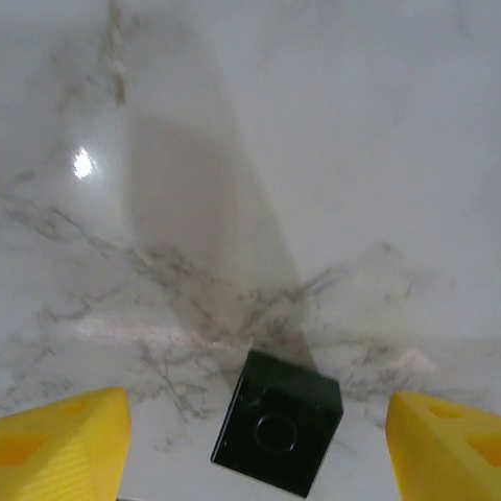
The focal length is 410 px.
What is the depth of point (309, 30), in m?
0.124
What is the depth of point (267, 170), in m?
0.131
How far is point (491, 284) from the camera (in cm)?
12.8
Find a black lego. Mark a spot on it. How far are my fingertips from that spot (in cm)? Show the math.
Where the fingertips would meet: at (259, 412), depth ~ 9.3 cm
Black lego: at (278, 421), depth ~ 12.0 cm
Forward = object depth - fingertip depth = 12.0 - 9.3 = 2.7 cm
Right of the fingertips ~ 0.6 cm
Down from the fingertips ~ 1.3 cm
Total distance = sqrt(forward**2 + right**2 + down**2) = sqrt(2.7**2 + 0.6**2 + 1.3**2) = 3.1 cm
